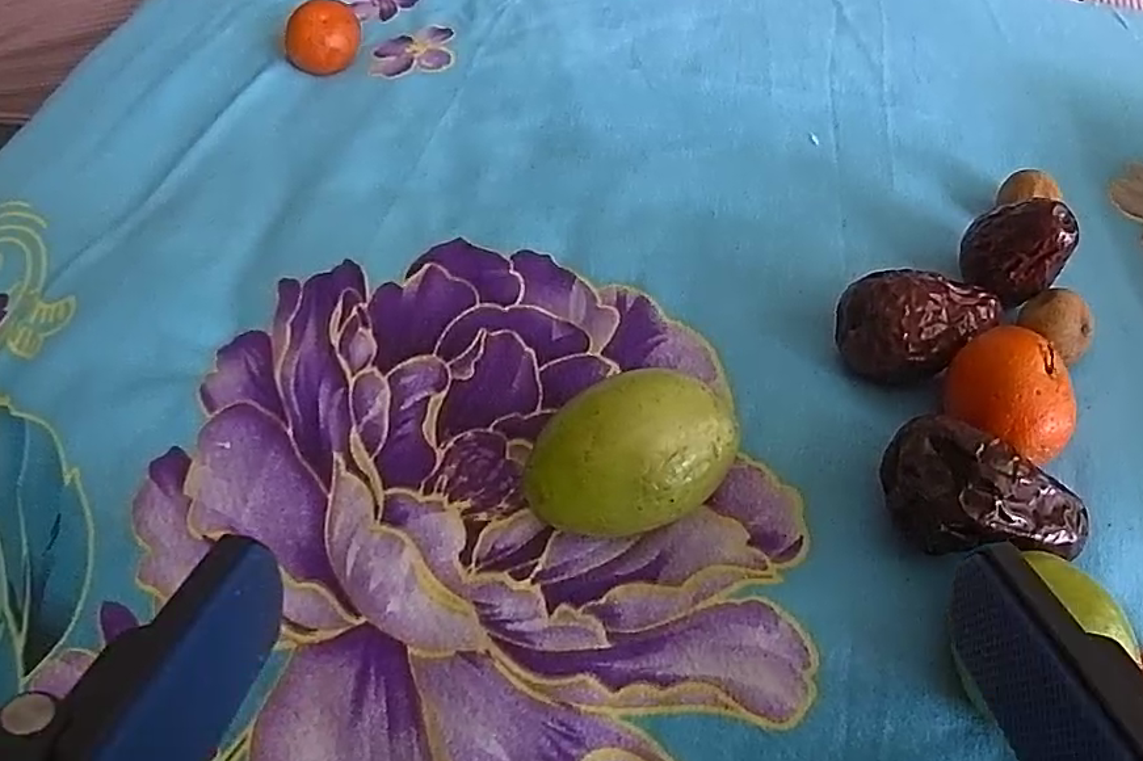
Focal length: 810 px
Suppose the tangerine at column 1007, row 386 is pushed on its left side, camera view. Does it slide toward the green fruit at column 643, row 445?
no

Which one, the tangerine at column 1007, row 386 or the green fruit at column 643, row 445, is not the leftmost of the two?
the tangerine

